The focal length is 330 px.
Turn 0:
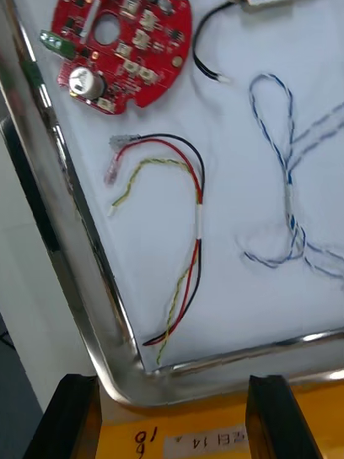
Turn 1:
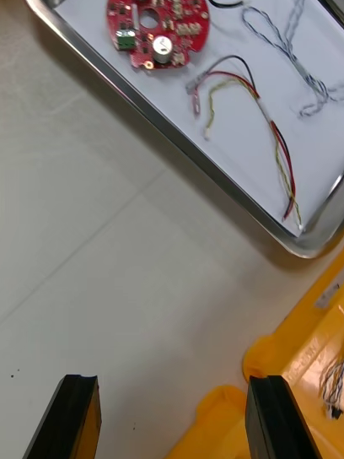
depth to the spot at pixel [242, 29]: 31.9 cm.
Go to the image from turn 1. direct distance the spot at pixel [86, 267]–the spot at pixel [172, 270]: 7.4 cm.
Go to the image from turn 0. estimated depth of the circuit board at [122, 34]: 19.6 cm.
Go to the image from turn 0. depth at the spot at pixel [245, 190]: 22.3 cm.
